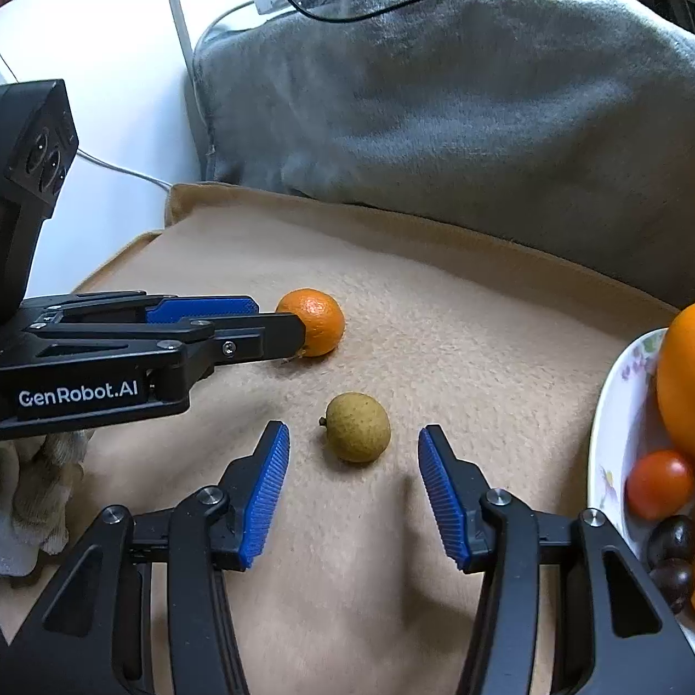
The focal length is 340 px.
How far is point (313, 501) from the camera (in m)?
0.13
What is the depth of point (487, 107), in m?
0.14
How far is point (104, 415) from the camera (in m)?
0.07
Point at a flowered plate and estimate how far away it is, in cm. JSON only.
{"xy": [605, 428], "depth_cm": 10.1}
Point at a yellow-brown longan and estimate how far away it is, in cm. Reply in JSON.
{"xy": [357, 428], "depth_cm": 12.9}
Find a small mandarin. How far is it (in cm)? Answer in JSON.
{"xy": [315, 324], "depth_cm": 16.5}
